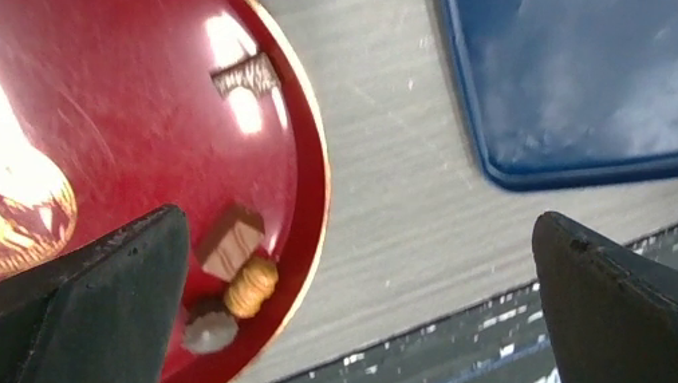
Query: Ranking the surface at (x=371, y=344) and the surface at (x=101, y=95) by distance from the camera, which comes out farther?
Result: surface at (x=371, y=344)
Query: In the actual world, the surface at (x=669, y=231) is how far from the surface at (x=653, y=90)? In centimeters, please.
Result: 18.3
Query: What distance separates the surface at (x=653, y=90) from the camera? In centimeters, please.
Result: 28.8
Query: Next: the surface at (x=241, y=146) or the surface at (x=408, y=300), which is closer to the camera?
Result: surface at (x=241, y=146)
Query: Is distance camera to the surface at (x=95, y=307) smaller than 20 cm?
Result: yep
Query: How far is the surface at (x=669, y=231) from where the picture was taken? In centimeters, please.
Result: 42.7
